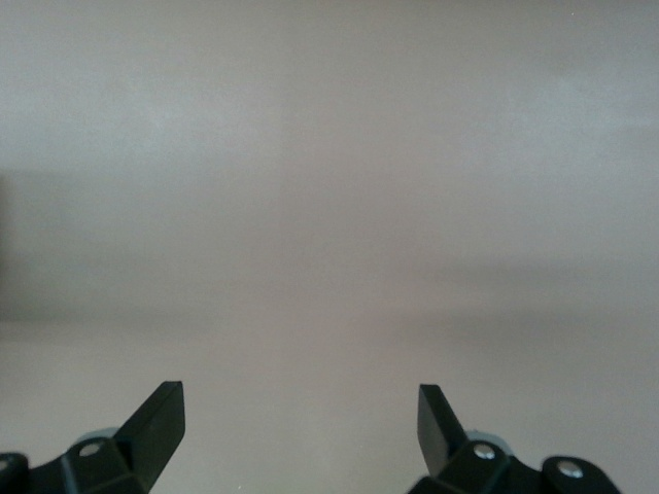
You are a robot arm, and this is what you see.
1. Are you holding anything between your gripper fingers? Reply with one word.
No
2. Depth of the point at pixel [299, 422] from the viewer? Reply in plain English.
The camera is separated from the point at pixel [299, 422] by 23.0 in.
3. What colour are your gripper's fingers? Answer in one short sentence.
My gripper's fingers are black.
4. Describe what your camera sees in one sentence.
Two gripper fingers reach in from the bottom corners in front of a plain, softly lit surface with a few faint shadows.
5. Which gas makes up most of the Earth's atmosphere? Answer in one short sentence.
Nitrogen makes up most of the Earth's atmosphere.
